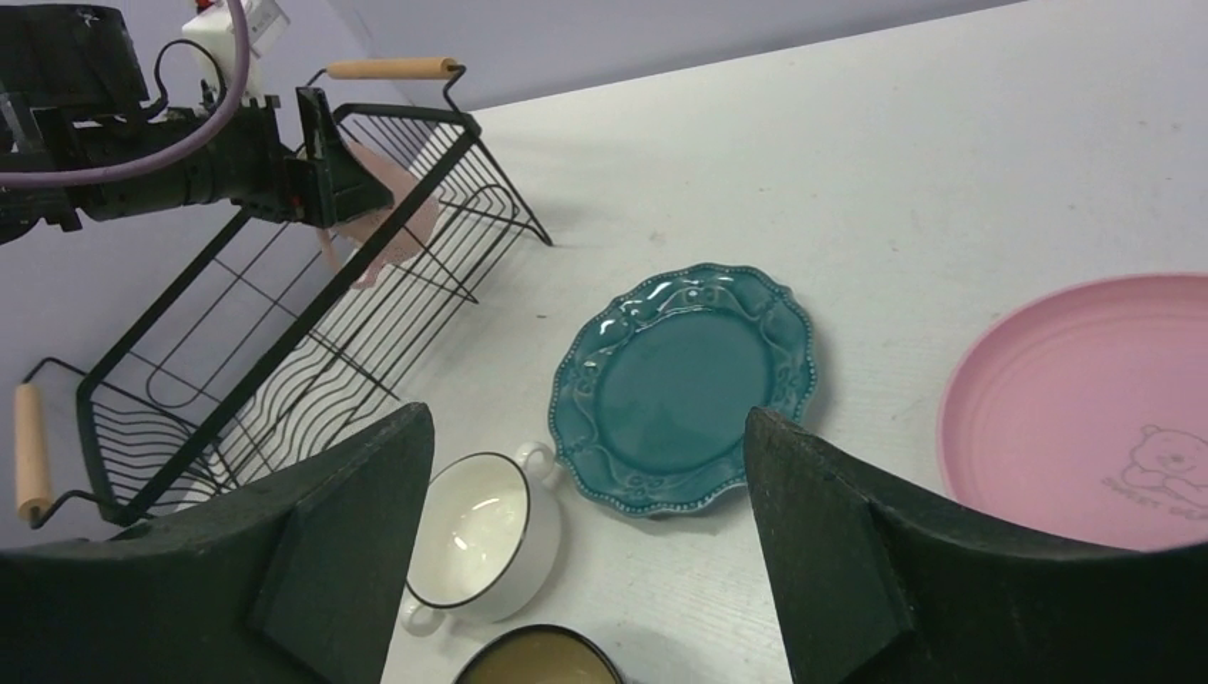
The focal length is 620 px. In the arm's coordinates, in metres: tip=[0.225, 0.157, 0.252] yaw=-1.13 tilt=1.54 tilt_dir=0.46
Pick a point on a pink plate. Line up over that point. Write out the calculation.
Pink plate: at (1076, 399)
Where the gripper would land: (817, 637)
Error right in the picture ≈ 0.160 m
Error up in the picture ≈ 0.099 m
Picture right, in the arm's axes = (cos(yaw), sin(yaw)) = (cos(-1.13), sin(-1.13)) = (0.427, -0.904)
Picture up, in the arm's axes = (-sin(yaw), cos(yaw)) = (0.904, 0.427)
Move = error right · picture right + error up · picture up = 0.160 · (0.427, -0.904) + 0.099 · (0.904, 0.427) = (0.158, -0.102) m
New position = tip + move = (0.225, 0.157) + (0.158, -0.102) = (0.383, 0.055) m
Distance to move = √(0.158² + (-0.102)²) = 0.188 m
Lined up to begin with (within 0.02 m)? 0.188 ≥ 0.02, so no
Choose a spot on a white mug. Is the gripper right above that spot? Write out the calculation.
White mug: at (489, 537)
Where the gripper would land: (817, 637)
Error right in the picture ≈ -0.224 m
Error up in the picture ≈ 0.093 m
Picture right, in the arm's axes = (cos(yaw), sin(yaw)) = (cos(-1.13), sin(-1.13)) = (0.427, -0.904)
Picture up, in the arm's axes = (-sin(yaw), cos(yaw)) = (0.904, 0.427)
Move = error right · picture right + error up · picture up = -0.224 · (0.427, -0.904) + 0.093 · (0.904, 0.427) = (-0.012, 0.242) m
New position = tip + move = (0.225, 0.157) + (-0.012, 0.242) = (0.213, 0.399) m
Distance to move = √((-0.012)² + 0.242²) = 0.242 m
Lined up (within 0.02 m)? 0.242 ≥ 0.02, so no
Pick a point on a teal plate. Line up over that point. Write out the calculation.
Teal plate: at (694, 352)
Where the gripper would land: (817, 637)
Error right in the picture ≈ -0.047 m
Error up in the picture ≈ 0.201 m
Picture right, in the arm's axes = (cos(yaw), sin(yaw)) = (cos(-1.13), sin(-1.13)) = (0.427, -0.904)
Picture up, in the arm's axes = (-sin(yaw), cos(yaw)) = (0.904, 0.427)
Move = error right · picture right + error up · picture up = -0.047 · (0.427, -0.904) + 0.201 · (0.904, 0.427) = (0.162, 0.128) m
New position = tip + move = (0.225, 0.157) + (0.162, 0.128) = (0.387, 0.285) m
Distance to move = √(0.162² + 0.128²) = 0.206 m
Lined up to begin with (within 0.02 m)? 0.206 ≥ 0.02, so no
